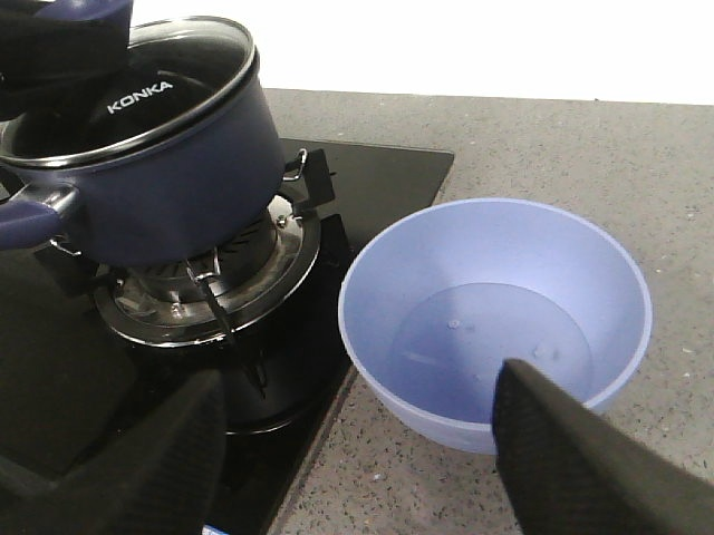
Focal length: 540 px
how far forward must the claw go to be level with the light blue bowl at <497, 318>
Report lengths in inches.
Approximately 7.9 inches.
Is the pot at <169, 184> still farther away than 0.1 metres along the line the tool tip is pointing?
Yes.
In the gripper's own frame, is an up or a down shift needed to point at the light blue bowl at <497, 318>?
Down.
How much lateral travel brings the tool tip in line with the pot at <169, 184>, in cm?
10.0 centimetres left.
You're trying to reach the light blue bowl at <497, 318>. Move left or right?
Right.
